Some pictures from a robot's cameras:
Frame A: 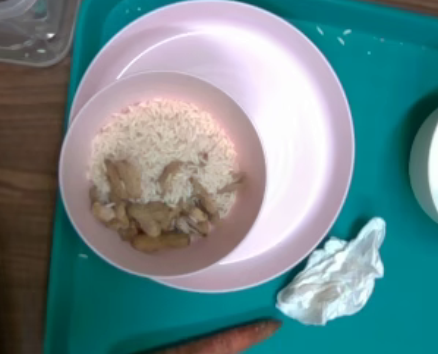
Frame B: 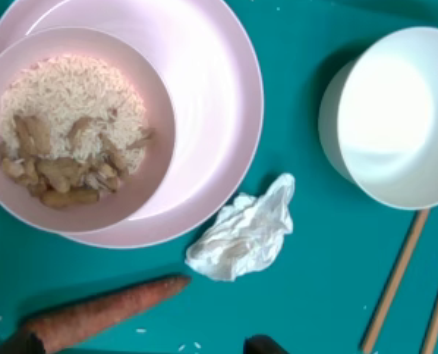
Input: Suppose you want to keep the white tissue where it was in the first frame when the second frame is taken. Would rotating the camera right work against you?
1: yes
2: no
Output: 1
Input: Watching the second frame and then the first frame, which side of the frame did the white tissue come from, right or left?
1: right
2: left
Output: 2
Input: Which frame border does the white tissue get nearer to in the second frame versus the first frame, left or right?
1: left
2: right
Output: 1
